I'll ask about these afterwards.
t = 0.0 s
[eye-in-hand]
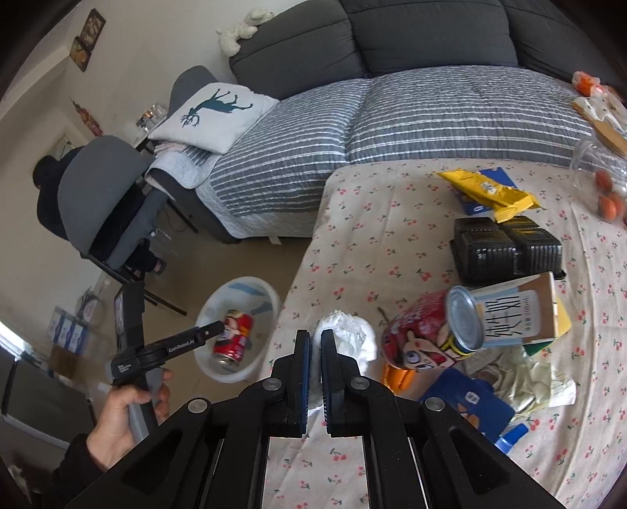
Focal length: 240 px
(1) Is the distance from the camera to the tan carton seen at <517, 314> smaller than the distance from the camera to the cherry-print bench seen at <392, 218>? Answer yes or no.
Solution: yes
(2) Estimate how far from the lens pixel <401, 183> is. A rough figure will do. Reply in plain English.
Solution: It's 0.35 meters away.
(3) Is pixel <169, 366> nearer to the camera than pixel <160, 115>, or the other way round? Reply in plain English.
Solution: Should be pixel <169, 366>.
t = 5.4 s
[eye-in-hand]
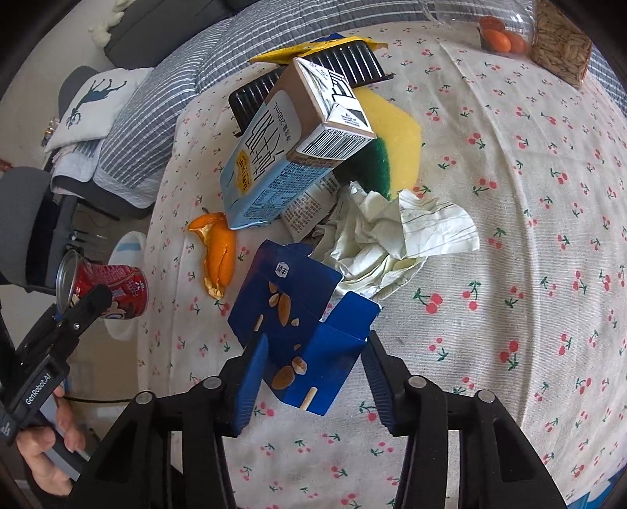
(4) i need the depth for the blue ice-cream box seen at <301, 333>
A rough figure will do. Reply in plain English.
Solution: It's roughly 0.11 meters from the lens.
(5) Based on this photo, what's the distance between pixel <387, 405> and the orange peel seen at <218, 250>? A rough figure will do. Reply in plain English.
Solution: 0.17 meters or so.
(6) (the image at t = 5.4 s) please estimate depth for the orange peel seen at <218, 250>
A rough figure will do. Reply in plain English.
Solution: 0.18 meters or so.
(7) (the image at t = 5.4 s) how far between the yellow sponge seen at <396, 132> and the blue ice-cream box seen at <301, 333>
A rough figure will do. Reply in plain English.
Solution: About 0.11 meters apart.
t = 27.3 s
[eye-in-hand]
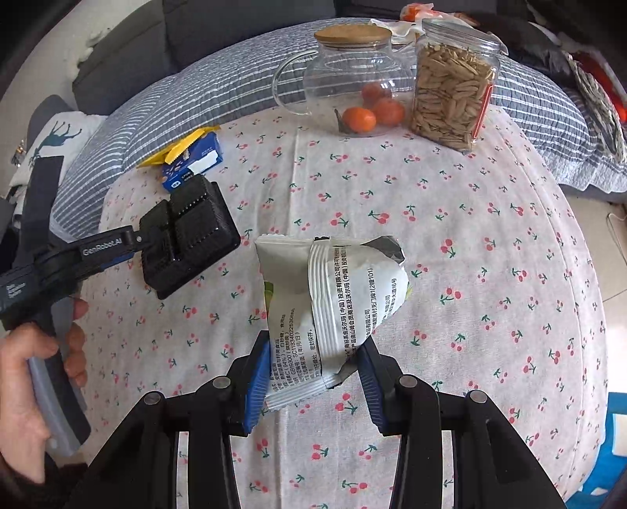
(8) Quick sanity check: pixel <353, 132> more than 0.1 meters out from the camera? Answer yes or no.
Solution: yes
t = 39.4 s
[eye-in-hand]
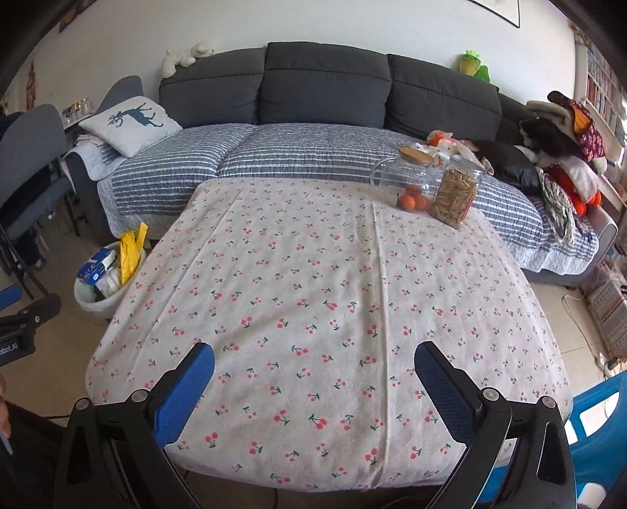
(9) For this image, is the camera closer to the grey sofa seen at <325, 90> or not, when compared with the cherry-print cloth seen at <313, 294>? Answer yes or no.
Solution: no
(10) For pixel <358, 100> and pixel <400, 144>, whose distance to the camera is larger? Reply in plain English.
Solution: pixel <358, 100>
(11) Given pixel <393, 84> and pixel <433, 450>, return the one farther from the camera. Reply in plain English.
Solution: Pixel <393, 84> is the more distant one.
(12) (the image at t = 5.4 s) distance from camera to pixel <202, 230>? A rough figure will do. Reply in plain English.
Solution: Roughly 0.19 meters from the viewpoint.
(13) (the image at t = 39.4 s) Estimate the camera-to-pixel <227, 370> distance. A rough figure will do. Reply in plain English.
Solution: 0.24 meters.
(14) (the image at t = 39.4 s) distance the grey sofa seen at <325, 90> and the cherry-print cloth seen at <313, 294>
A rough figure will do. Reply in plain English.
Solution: Roughly 0.95 meters in a straight line.
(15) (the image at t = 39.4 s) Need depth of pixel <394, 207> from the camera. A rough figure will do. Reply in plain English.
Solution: 0.50 meters.
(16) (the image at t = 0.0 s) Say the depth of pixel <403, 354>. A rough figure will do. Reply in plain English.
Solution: Its depth is about 0.18 meters.
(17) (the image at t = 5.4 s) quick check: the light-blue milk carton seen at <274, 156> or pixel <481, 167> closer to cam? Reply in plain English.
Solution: Should be the light-blue milk carton seen at <274, 156>.
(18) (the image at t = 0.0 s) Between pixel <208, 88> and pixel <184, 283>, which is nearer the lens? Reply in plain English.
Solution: Pixel <208, 88> is closer.
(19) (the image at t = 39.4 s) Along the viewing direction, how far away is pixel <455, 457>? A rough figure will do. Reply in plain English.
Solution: Estimated at 0.17 meters.
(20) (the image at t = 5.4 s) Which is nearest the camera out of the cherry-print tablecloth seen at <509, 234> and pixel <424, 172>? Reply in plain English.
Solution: Closer: the cherry-print tablecloth seen at <509, 234>
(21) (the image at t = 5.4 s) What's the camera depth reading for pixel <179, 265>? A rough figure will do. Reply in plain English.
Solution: That's 0.23 meters.
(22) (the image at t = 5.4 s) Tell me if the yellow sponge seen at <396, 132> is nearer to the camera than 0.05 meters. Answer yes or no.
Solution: no
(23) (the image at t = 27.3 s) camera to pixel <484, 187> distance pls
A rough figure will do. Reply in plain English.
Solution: It's 0.20 meters away.
